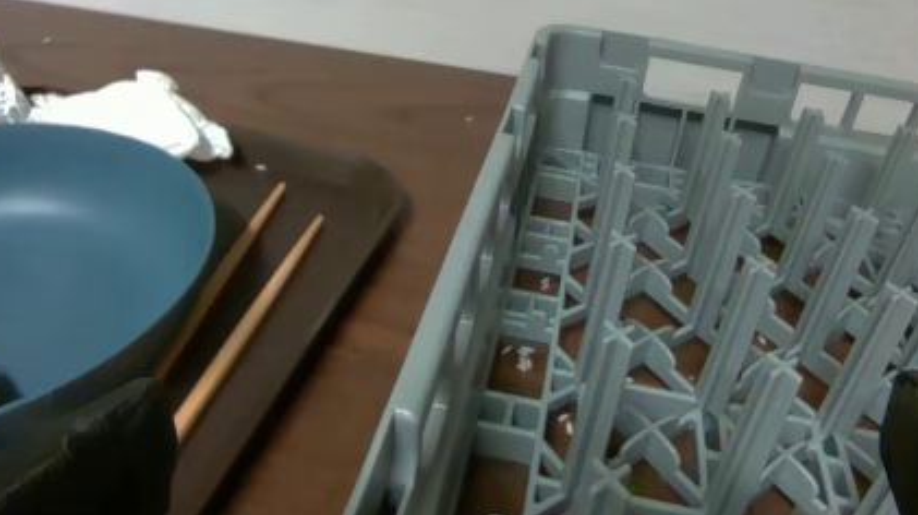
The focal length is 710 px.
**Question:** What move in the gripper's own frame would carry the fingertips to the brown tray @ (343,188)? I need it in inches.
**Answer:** 4.4 inches left, 4.6 inches down, 12.5 inches forward

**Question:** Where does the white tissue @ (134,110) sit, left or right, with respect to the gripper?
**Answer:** left

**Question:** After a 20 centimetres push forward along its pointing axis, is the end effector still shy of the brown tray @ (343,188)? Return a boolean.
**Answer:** true

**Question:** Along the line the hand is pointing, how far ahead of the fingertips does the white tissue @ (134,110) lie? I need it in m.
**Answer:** 0.325 metres

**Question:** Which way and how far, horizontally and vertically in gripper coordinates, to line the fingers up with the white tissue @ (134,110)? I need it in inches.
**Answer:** 9.2 inches left, 2.7 inches down

